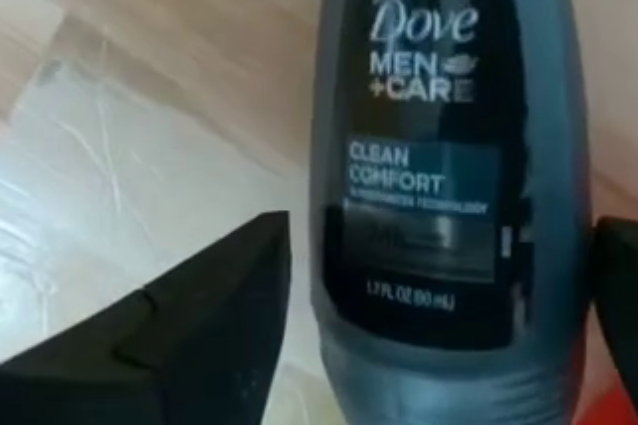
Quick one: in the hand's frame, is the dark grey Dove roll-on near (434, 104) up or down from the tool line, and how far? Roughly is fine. Up 27 millimetres
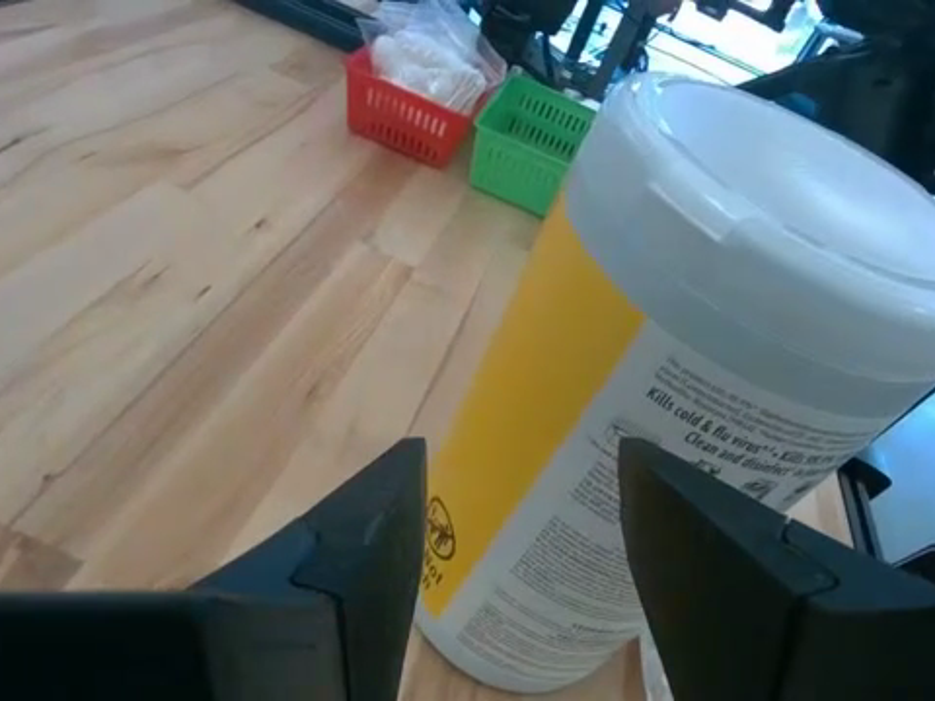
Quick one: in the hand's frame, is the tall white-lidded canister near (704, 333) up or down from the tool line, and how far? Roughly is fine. Up 14 millimetres
